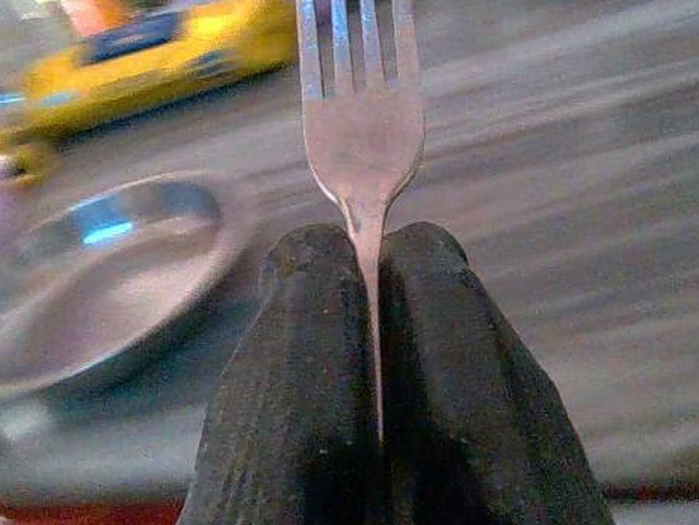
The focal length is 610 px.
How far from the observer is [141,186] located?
0.323m

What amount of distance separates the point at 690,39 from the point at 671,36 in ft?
0.043

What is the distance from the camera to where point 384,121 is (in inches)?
4.53

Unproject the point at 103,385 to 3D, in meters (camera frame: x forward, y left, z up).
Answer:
(0.238, 0.096, -0.048)

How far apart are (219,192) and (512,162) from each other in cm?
13.7

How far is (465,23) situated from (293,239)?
0.418m

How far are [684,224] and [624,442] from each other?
9.4 cm

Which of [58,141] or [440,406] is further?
[58,141]

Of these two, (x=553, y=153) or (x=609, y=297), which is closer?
(x=609, y=297)

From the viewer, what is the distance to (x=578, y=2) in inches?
16.62

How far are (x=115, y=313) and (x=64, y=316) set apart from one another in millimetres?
28

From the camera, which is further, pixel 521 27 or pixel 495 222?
pixel 521 27

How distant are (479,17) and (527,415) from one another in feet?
1.491

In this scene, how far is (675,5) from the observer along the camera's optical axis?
36.9 centimetres

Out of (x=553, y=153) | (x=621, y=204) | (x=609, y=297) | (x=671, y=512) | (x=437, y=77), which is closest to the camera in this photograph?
(x=671, y=512)

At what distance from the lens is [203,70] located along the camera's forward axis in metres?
0.472

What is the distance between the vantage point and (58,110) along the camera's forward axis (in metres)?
0.493

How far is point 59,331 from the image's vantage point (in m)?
0.282

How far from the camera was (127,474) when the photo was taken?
209 mm

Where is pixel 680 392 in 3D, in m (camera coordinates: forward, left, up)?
(0.169, -0.088, -0.035)

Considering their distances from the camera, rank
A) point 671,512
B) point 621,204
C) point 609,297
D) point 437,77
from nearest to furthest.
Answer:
point 671,512, point 609,297, point 621,204, point 437,77

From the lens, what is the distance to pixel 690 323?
185 millimetres

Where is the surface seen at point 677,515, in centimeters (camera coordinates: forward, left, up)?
(15.9, -8.2, -6.3)
